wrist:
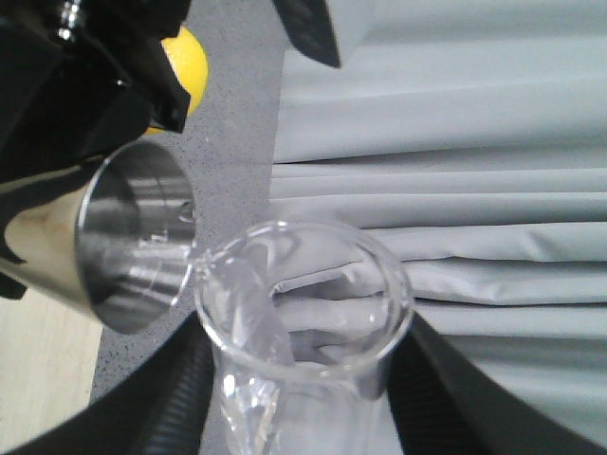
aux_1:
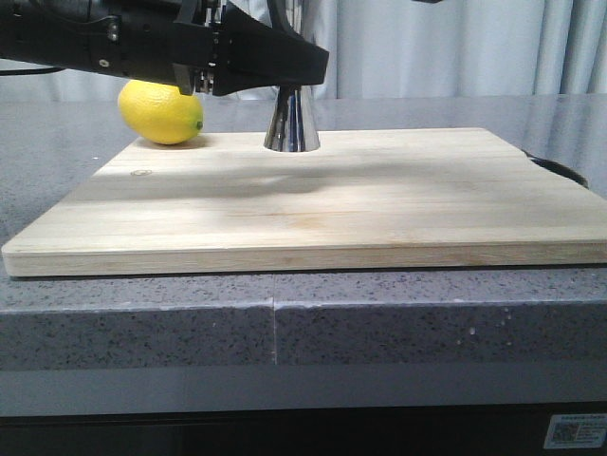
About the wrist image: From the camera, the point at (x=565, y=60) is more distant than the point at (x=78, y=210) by 562 mm.
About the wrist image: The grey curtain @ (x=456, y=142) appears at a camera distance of 630 mm.
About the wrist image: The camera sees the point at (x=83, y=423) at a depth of 69 mm.
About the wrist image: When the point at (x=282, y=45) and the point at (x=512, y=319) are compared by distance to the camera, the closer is the point at (x=512, y=319).
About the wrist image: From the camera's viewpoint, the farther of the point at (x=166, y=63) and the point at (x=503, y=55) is the point at (x=503, y=55).
